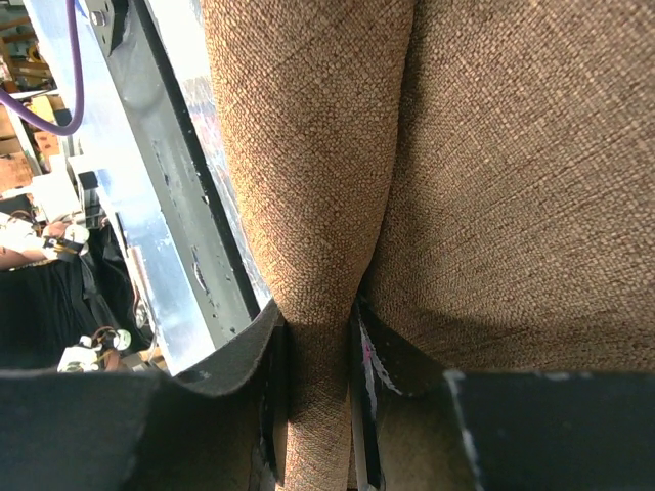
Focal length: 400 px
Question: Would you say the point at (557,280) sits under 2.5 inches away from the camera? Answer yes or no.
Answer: no

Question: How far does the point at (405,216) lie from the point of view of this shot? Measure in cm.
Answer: It's about 11.1 centimeters away.

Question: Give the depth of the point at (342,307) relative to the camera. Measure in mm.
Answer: About 112 millimeters.

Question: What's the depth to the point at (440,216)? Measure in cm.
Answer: Around 10.4 centimeters.

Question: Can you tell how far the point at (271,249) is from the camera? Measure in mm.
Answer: Looks like 105 millimeters.

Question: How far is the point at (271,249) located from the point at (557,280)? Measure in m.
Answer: Close to 0.067 meters.

